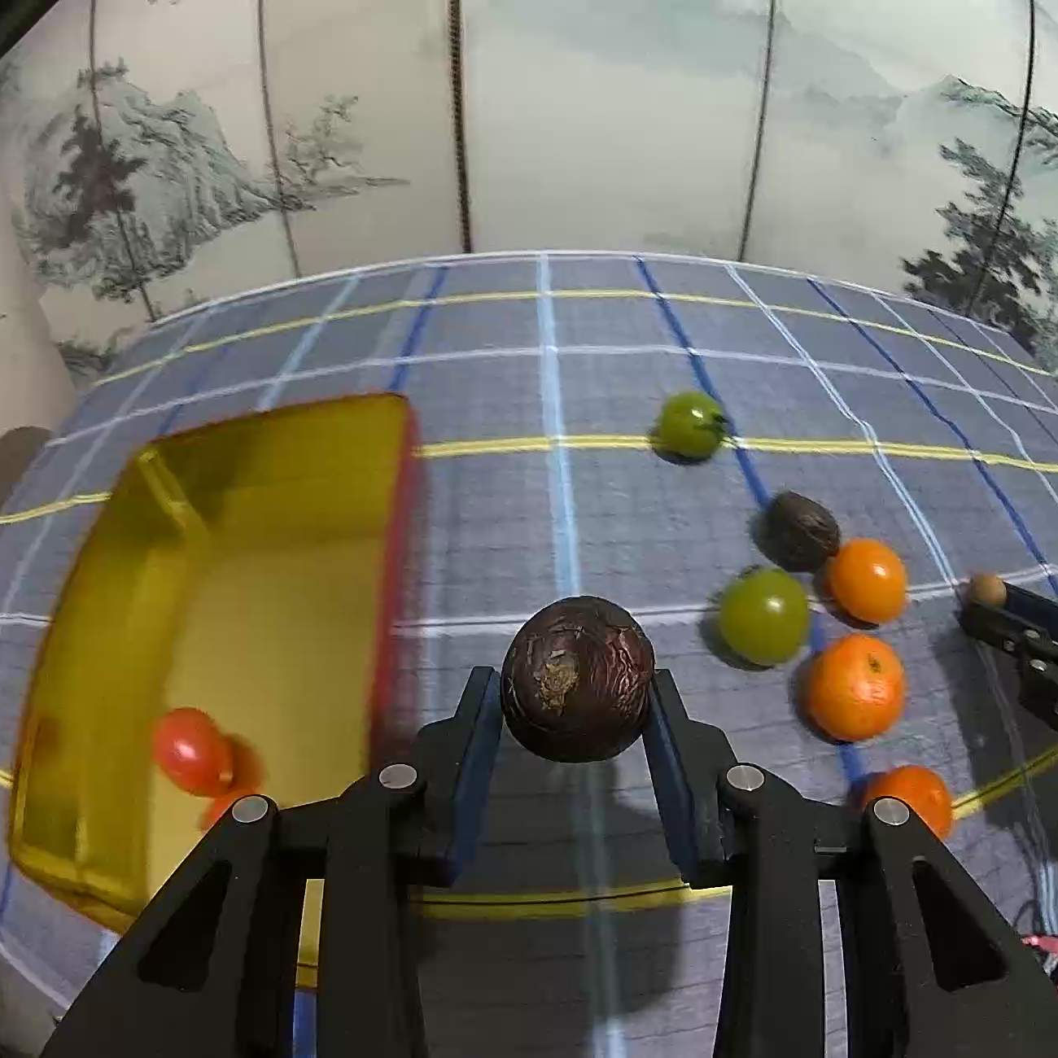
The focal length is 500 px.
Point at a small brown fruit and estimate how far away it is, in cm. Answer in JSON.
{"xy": [577, 666], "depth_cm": 10.8}
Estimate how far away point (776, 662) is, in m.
0.18
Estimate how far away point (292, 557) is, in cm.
21.8
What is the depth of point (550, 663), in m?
0.11
